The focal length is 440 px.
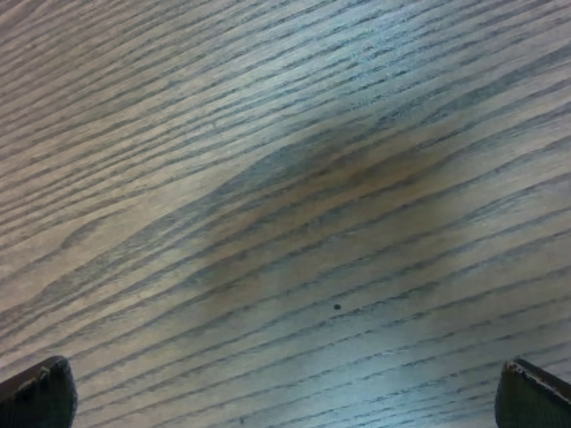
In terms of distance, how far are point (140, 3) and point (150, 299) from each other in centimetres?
11.3

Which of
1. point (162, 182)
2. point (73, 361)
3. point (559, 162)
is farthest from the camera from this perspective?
point (73, 361)

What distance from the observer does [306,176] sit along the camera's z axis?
6.27 inches

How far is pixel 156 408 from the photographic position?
0.19 m

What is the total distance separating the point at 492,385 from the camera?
162 mm

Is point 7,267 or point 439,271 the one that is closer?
point 439,271

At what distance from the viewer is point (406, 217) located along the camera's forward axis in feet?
0.51

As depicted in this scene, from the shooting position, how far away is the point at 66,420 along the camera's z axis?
0.299 ft

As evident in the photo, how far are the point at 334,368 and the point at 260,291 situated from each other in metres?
0.04

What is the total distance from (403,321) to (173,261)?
9.2cm

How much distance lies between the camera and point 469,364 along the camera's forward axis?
16.2 cm

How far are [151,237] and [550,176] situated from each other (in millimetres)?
146

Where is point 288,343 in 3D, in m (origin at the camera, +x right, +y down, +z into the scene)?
(0.001, 0.051, 0.172)

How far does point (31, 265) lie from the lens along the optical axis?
0.18 m

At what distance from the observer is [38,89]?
0.556 ft

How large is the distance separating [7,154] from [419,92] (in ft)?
0.53

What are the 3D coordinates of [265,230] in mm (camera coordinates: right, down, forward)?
(-7, 6, 165)

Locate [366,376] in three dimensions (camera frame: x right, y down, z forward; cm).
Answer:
(3.2, 6.3, 16.9)

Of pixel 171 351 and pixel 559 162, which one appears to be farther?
pixel 171 351

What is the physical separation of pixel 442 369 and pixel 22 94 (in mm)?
195

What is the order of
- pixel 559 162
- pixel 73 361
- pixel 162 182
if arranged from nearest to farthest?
pixel 559 162 → pixel 162 182 → pixel 73 361

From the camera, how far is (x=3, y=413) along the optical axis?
71mm
